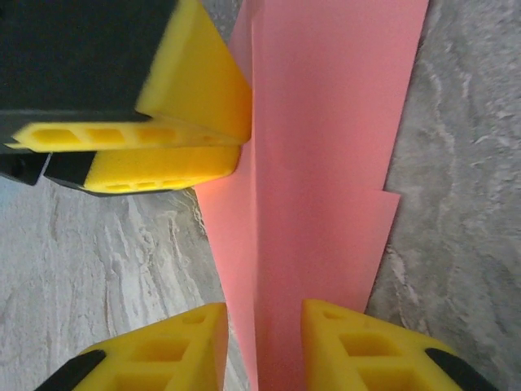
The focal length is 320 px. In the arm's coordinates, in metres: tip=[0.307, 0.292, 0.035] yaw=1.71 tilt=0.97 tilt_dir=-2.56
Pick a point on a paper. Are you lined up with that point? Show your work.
Paper: at (299, 221)
Spot straight below the gripper: (291, 317)
Error right in the image ≈ 0.006 m
Error up in the image ≈ 0.031 m
Image right, in the arm's axes = (cos(yaw), sin(yaw)) = (cos(1.71), sin(1.71)) = (-0.139, 0.990)
Image up, in the arm's axes = (-sin(yaw), cos(yaw)) = (-0.990, -0.139)
Move = error right × image right + error up × image up = 0.006 × (-0.139, 0.990) + 0.031 × (-0.990, -0.139) = (-0.032, 0.002) m
New position = tip + move = (0.307, 0.292) + (-0.032, 0.002) = (0.275, 0.294) m
Distance to move = √((-0.032)² + 0.002²) = 0.032 m
Lined up (within 0.02 m)? 0.032 ≥ 0.02, so no
